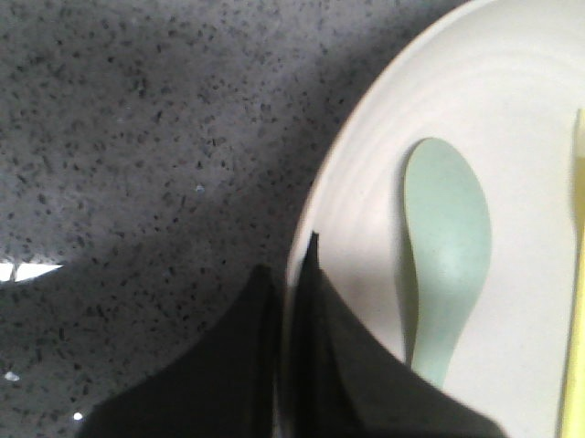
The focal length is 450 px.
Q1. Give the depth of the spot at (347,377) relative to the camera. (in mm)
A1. 71 mm.

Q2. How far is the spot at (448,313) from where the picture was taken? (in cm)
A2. 17.7 cm.

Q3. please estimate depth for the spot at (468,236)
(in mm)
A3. 178 mm.

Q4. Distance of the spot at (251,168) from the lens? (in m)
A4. 0.155 m.

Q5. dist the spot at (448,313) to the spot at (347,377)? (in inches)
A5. 4.7 in.

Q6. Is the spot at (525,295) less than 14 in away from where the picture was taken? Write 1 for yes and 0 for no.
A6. 1

